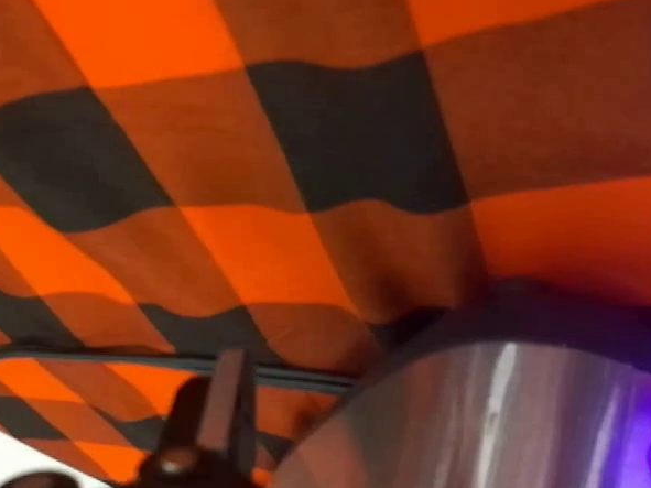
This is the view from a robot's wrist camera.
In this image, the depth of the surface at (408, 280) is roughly 19.4 centimeters.
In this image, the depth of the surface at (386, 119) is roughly 15.8 centimeters.
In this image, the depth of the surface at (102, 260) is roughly 23.2 centimeters.
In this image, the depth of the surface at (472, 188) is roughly 16.4 centimeters.
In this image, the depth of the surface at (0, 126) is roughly 19.8 centimeters.
